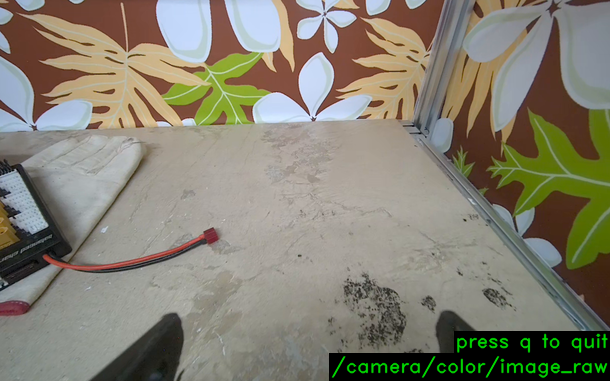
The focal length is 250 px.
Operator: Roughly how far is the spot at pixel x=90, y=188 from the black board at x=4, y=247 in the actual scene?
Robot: Approximately 91 mm
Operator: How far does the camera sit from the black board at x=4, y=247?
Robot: Approximately 215 mm
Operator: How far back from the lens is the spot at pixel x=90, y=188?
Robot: Approximately 292 mm
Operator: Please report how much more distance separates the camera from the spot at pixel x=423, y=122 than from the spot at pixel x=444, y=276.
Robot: Approximately 258 mm
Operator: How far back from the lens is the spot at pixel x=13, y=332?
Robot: Approximately 194 mm
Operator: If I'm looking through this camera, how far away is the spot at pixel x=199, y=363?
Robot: Approximately 181 mm
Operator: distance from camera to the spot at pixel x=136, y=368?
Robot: Approximately 75 mm
